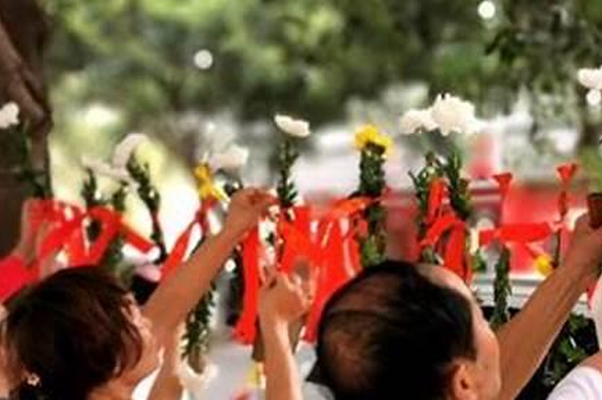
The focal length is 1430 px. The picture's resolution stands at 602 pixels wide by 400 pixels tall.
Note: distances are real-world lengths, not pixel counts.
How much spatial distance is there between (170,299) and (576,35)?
9.39ft

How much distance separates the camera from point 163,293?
2.82 m

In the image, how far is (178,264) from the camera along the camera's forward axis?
3.06 m

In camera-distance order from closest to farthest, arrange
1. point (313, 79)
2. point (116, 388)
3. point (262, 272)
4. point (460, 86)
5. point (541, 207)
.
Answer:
point (116, 388) → point (262, 272) → point (460, 86) → point (541, 207) → point (313, 79)

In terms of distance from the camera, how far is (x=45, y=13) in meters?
4.68

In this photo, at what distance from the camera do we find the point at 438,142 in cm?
321

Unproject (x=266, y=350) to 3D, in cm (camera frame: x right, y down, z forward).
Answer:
(-5, 23, 221)

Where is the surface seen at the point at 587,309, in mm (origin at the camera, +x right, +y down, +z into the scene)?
(588, 224, 2918)

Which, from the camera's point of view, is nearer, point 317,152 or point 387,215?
point 387,215

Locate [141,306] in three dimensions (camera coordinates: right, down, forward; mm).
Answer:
(-323, 215, 2913)

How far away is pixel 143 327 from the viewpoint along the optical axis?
242cm

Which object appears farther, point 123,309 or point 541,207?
point 541,207

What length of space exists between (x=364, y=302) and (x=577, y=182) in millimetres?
3469

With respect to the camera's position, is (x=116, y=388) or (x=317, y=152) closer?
(x=116, y=388)

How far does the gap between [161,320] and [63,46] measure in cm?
1109

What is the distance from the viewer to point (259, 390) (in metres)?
5.00

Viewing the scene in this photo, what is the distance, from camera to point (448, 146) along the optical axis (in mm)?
3008

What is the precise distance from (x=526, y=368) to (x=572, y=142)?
695cm

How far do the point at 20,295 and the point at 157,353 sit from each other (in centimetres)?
27

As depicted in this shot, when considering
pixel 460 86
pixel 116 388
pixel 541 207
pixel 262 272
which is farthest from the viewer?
pixel 541 207

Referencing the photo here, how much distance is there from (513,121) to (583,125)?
11.0 feet

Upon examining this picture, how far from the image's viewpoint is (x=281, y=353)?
219cm

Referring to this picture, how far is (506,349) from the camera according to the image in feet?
7.51
